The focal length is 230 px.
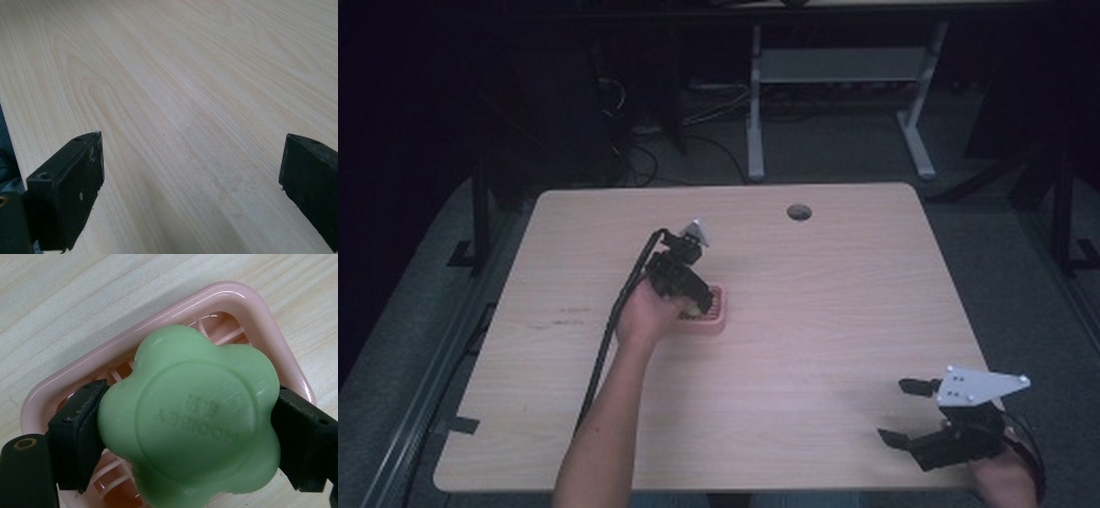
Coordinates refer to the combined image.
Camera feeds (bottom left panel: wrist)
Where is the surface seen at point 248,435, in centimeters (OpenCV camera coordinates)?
(2.5, 1.7, 7.2)

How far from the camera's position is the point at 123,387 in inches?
2.92

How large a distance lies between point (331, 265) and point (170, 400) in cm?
14.5

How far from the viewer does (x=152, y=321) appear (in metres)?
0.101

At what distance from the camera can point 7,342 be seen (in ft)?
0.405

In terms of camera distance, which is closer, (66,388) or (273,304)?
(66,388)

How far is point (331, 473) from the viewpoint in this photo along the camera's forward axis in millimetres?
69

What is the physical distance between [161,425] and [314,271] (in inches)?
5.54

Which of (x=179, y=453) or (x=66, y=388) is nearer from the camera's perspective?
(x=179, y=453)

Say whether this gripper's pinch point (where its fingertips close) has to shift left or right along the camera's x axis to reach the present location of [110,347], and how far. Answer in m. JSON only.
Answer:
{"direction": "left", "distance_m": 0.032}

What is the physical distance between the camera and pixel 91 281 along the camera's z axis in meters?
0.128

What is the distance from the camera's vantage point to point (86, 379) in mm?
95

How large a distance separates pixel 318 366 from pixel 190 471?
11.7 centimetres

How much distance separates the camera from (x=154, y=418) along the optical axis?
71 mm

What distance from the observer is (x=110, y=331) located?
12.9 centimetres

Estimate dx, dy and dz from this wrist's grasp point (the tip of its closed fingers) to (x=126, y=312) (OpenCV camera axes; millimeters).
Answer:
(-30, -46, 16)

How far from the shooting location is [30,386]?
4.93 inches

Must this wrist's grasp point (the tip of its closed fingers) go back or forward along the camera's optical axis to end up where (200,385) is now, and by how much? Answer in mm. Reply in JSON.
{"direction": "back", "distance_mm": 44}

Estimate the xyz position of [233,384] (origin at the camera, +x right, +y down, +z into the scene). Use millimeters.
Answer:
(20, 1, 71)

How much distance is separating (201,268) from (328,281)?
8.0 cm

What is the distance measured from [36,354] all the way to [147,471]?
3.77 inches

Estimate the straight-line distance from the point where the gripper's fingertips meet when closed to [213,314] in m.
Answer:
0.047

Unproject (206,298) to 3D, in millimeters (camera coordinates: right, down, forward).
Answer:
(17, -37, 103)

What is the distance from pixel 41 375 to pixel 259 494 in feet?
0.480

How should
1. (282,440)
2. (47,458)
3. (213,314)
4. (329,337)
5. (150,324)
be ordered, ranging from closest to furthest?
1. (47,458)
2. (282,440)
3. (150,324)
4. (213,314)
5. (329,337)

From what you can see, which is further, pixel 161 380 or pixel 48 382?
pixel 48 382

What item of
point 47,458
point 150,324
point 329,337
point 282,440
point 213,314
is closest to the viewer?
point 47,458
